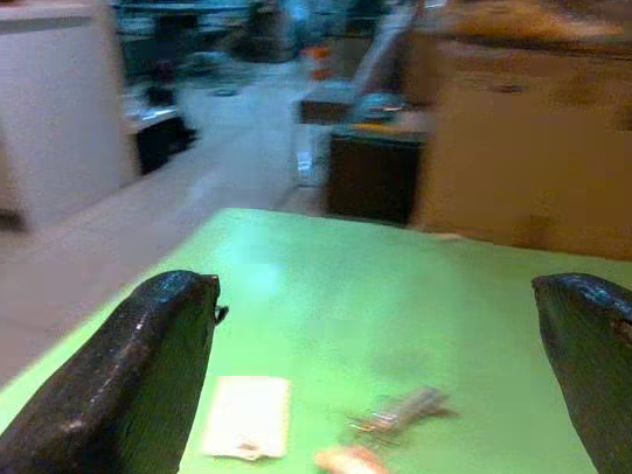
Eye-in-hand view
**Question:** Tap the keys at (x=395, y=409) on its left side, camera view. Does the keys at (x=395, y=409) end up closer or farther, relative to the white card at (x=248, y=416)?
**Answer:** farther

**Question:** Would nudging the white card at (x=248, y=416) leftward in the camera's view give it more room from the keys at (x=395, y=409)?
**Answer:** yes

